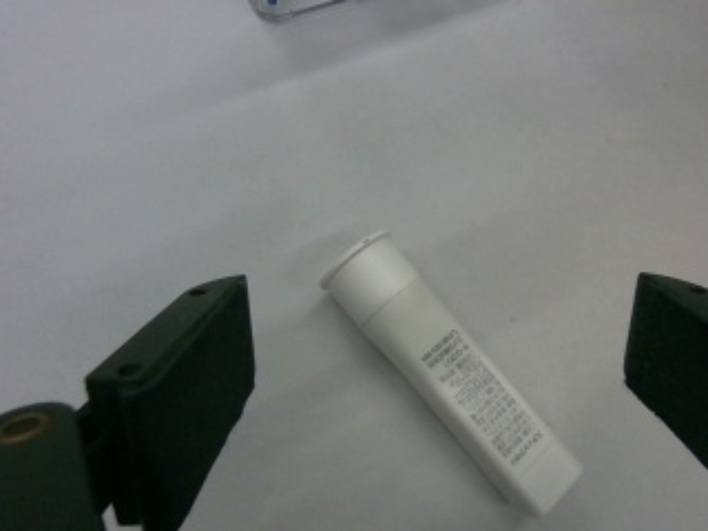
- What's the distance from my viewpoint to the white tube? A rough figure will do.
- Close to 13 cm.
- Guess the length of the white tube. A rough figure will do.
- 9 cm end to end.
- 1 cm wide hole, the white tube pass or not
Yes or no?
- no
